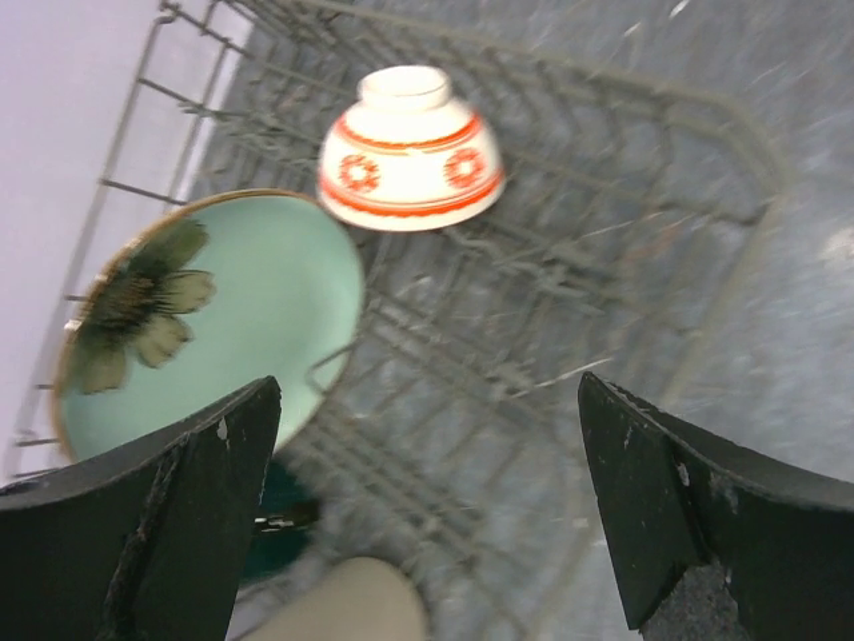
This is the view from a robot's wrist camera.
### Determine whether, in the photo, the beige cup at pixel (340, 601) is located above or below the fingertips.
below

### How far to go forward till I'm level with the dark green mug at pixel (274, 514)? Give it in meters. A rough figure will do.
0.04 m

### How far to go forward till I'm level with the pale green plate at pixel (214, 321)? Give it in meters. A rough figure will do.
0.11 m

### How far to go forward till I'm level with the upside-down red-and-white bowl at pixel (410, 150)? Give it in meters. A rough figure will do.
0.16 m

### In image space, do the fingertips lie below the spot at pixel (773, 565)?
no

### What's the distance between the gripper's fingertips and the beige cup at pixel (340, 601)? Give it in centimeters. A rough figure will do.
23 cm

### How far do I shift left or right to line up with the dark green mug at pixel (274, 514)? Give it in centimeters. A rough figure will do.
left 11 cm

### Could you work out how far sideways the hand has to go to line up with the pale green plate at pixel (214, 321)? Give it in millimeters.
left 125 mm

